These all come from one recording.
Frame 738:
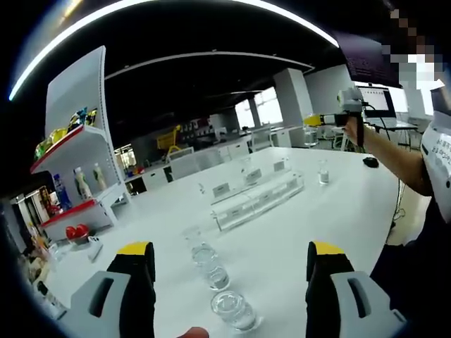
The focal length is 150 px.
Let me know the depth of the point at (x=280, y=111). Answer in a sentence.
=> The point at (x=280, y=111) sits 14.5 ft from the camera.
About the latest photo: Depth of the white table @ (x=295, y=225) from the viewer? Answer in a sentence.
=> From where the picture was taken, the white table @ (x=295, y=225) is about 1.1 ft away.
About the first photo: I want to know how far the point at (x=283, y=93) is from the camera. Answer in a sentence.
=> The range from the camera to the point at (x=283, y=93) is 13.2 ft.
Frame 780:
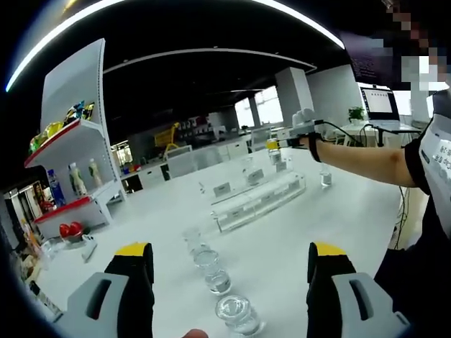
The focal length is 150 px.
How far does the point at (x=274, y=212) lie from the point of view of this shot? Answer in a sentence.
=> From the look of it, the point at (x=274, y=212) is 1.4 ft from the camera.
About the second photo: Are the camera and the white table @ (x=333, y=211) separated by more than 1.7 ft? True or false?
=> False
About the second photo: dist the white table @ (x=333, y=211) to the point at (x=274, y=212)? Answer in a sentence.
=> Going straight from the white table @ (x=333, y=211) to the point at (x=274, y=212) covers 0.6 ft.
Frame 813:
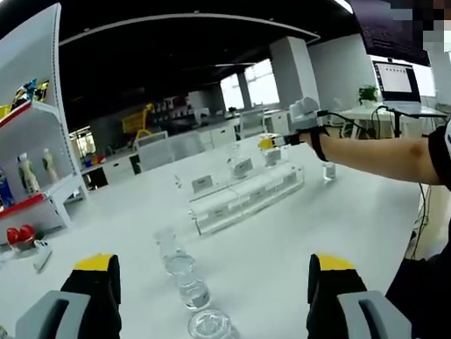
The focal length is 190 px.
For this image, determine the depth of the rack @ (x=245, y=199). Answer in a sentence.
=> The rack @ (x=245, y=199) is at a depth of 1.4 ft.
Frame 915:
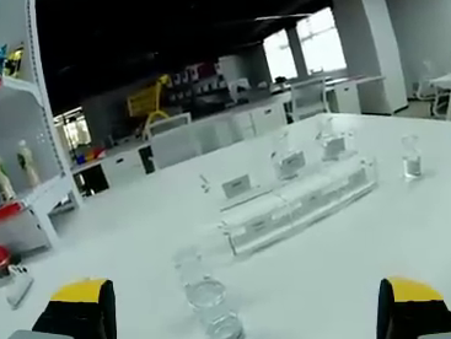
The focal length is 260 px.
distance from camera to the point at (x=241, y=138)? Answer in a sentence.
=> The estimated depth of the point at (x=241, y=138) from the camera is 4.5 ft.
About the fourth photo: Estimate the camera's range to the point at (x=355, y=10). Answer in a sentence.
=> The distance between the lens and the point at (x=355, y=10) is 11.2 ft.
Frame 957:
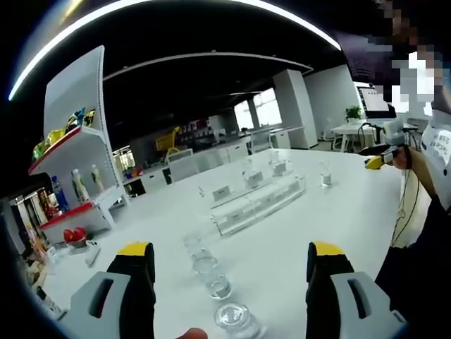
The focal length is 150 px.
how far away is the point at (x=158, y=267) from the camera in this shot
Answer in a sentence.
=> The depth at the point at (x=158, y=267) is 1.0 ft.
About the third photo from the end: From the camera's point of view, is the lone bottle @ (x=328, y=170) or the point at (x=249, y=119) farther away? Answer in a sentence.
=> Between the point at (x=249, y=119) and the lone bottle @ (x=328, y=170), the object deeper in the scene is the point at (x=249, y=119).
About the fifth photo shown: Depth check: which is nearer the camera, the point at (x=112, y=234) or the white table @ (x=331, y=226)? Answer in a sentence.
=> Looking at the point at (x=112, y=234) and the white table @ (x=331, y=226), the camera sits closer to the white table @ (x=331, y=226).
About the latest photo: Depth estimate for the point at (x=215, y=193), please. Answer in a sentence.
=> In camera coordinates, the point at (x=215, y=193) has a depth of 1.4 ft.
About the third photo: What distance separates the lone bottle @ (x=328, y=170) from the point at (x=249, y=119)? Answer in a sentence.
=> A string stretched from the lone bottle @ (x=328, y=170) to the point at (x=249, y=119) would measure 8.2 ft.
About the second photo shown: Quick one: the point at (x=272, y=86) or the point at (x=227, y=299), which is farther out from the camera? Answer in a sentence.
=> In terms of distance to the camera, between the point at (x=227, y=299) and the point at (x=272, y=86) the larger belongs to the point at (x=272, y=86).
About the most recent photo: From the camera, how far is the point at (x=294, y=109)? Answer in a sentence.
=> The point at (x=294, y=109) appears at a camera distance of 12.8 ft.
